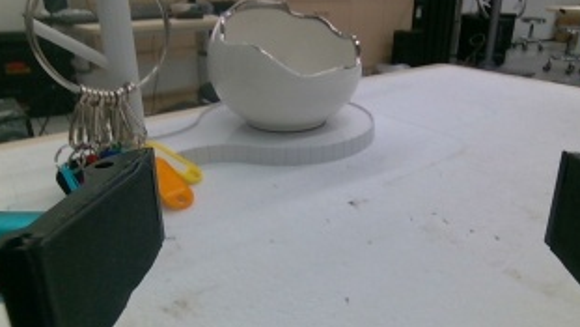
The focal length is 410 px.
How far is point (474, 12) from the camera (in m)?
3.96
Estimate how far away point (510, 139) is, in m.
0.39
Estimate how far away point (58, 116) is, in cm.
232.8
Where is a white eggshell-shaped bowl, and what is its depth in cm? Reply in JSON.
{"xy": [301, 53], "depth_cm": 40.6}
